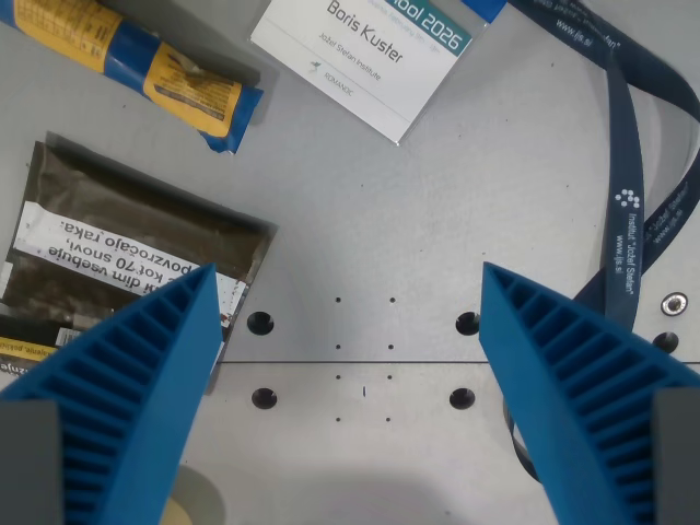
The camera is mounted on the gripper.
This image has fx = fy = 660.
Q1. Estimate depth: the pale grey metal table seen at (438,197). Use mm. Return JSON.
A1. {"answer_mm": 409}

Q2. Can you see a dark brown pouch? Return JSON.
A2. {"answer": true}

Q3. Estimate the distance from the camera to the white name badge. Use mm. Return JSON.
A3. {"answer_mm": 373}

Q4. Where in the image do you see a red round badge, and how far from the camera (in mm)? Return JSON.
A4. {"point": null, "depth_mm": null}

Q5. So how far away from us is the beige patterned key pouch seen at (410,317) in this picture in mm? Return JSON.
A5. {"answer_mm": null}

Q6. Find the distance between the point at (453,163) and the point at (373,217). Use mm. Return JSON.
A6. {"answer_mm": 59}

